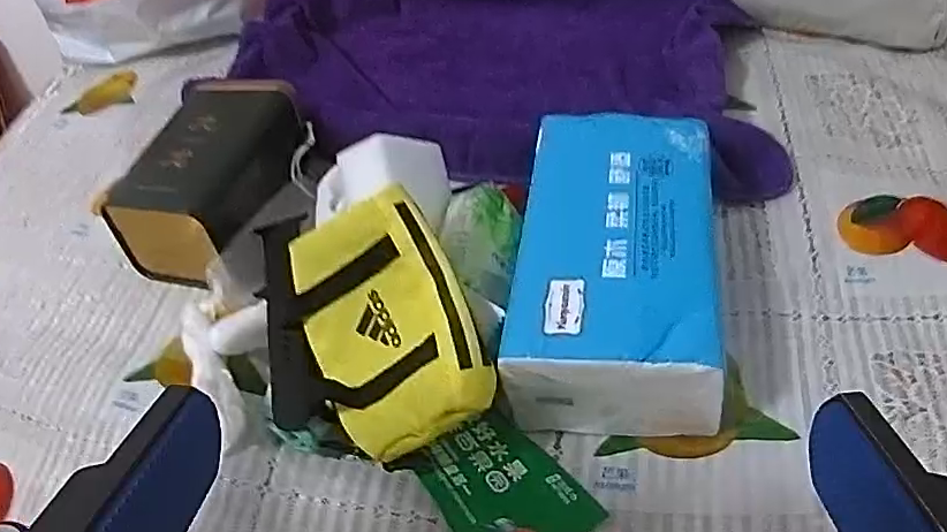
The estimated depth of the yellow pouch at (380,305) from the camera is 0.289 meters.
The breadth of the blue tissue pack at (611,342) is about 0.084 meters.
The 3D distance between the yellow pouch at (380,305) and the purple towel at (463,61) comes to 0.273 meters.
The z-distance from the camera to the purple towel at (463,61) is 0.521 meters.
